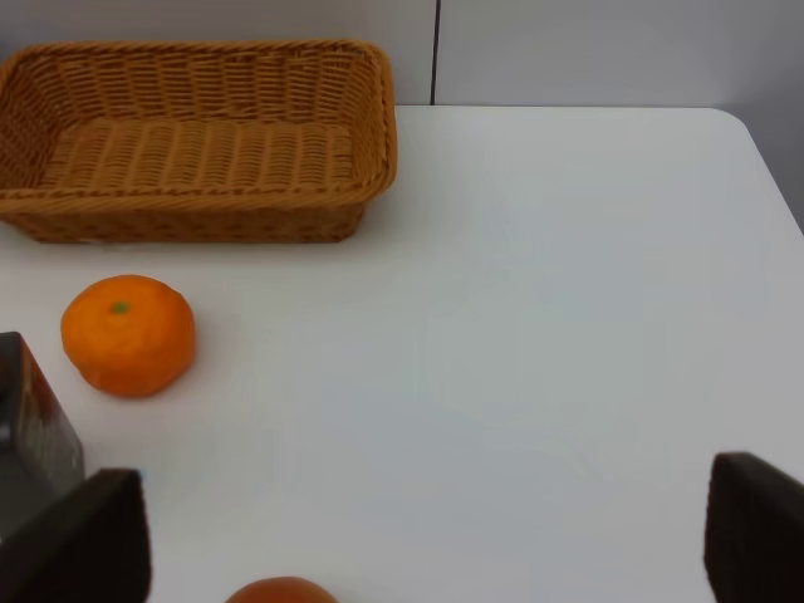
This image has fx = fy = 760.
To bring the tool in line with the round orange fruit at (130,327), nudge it left.
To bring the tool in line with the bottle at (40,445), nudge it left.
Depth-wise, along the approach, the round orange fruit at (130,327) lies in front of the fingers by 29.3cm.
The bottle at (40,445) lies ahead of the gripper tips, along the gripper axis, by 20.4cm.
